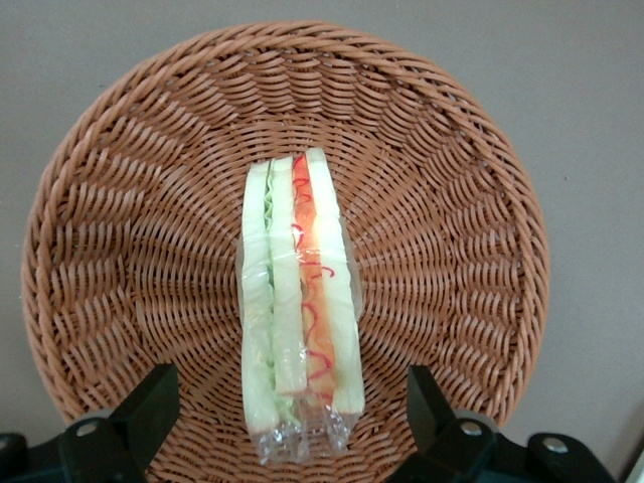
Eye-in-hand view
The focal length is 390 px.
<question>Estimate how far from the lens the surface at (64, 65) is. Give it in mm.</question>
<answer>Looks like 252 millimeters.</answer>
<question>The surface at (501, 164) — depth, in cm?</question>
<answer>Estimated at 20.9 centimeters.</answer>
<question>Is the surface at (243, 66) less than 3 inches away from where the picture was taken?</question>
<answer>No</answer>
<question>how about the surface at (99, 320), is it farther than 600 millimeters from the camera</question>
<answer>No</answer>
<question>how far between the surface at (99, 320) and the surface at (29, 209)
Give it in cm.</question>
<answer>I get 9.3 centimeters.</answer>
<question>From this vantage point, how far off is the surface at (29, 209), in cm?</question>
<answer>That's 26.0 centimeters.</answer>
